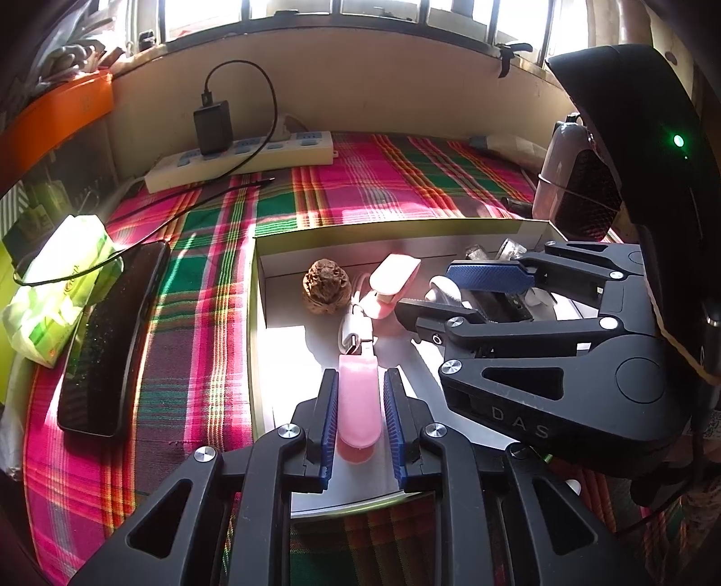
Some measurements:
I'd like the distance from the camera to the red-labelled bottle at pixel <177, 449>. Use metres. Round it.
No red-labelled bottle in this image
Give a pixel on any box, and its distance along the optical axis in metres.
<338, 243>, 0.17 m
